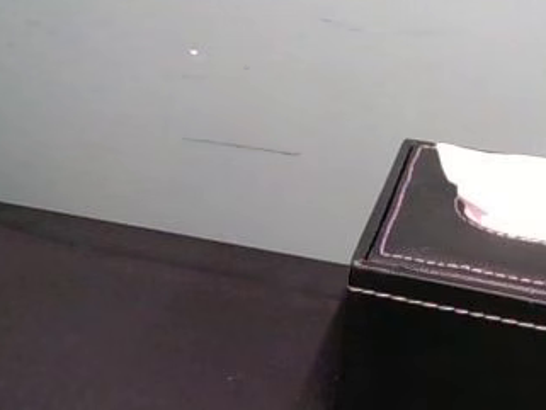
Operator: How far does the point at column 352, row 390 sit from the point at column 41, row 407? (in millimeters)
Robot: 142 millimeters
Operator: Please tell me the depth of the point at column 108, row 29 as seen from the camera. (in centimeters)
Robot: 67.7 centimeters
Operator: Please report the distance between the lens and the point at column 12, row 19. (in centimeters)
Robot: 70.5 centimeters
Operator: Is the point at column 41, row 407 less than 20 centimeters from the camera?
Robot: no
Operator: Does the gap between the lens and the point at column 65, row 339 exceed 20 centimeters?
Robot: yes
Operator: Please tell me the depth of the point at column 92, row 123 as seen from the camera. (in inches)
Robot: 28.7 inches
